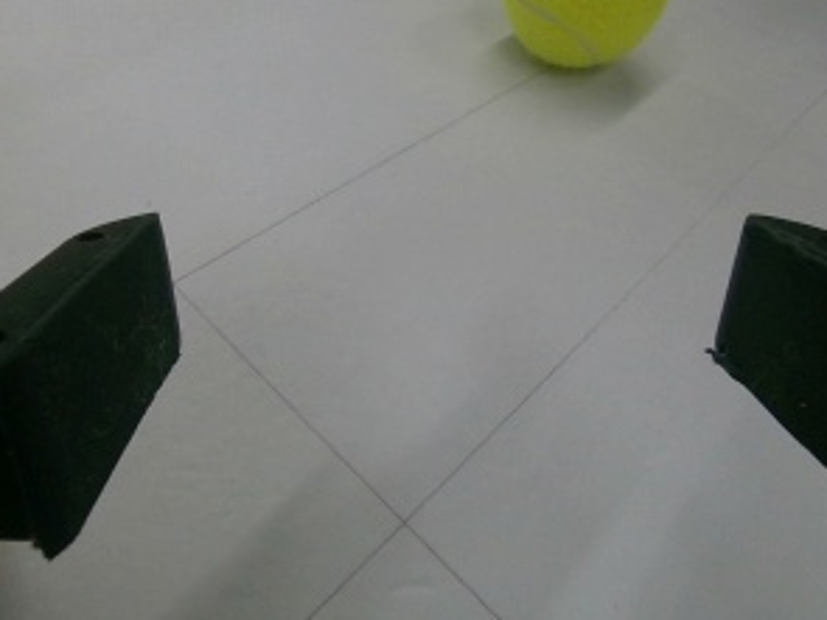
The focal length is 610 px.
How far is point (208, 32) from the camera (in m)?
0.251
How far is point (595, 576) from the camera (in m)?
0.127
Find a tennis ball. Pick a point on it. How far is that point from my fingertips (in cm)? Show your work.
Where the fingertips would meet: pixel (435, 268), depth: about 10.8 cm
Tennis ball: pixel (584, 4), depth: about 22.3 cm
Forward = object depth - fingertip depth = 22.3 - 10.8 = 11.5 cm
Right of the fingertips: about 6.0 cm
Down from the fingertips: about -10.2 cm
Distance = sqrt(forward^2 + right^2 + down^2) = sqrt(11.5^2 + 6.0^2 + (-10.2)^2) = 16.5 cm
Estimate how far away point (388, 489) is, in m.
0.134
